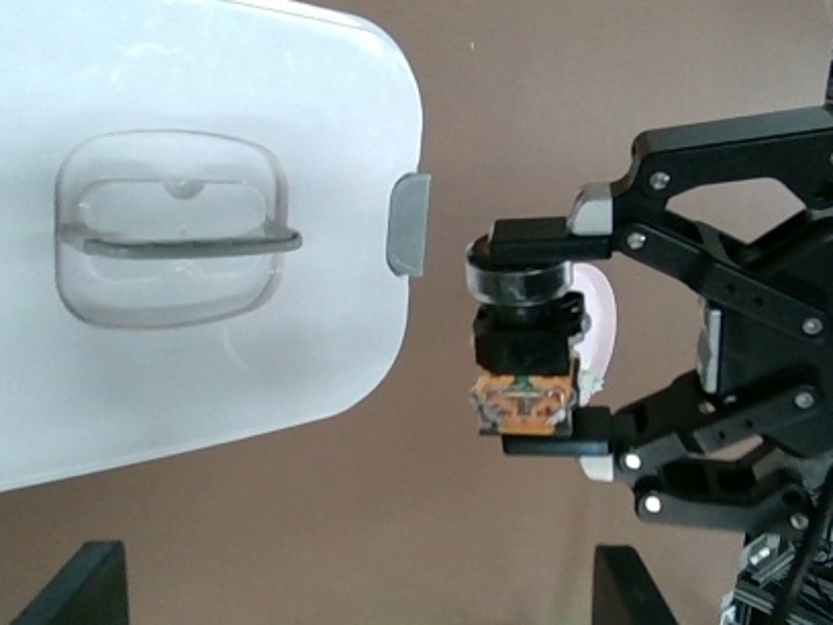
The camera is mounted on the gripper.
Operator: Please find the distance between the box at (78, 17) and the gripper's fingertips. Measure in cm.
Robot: Estimated at 28.1 cm.
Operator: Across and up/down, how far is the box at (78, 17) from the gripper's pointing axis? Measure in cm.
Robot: The alignment correction needed for the box at (78, 17) in the gripper's own frame is 13.2 cm to the left and 16.3 cm up.
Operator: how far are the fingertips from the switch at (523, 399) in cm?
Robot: The fingertips are 13.0 cm from the switch at (523, 399).
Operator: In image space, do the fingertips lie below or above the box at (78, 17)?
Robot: In the picture, the fingertips are below the box at (78, 17).
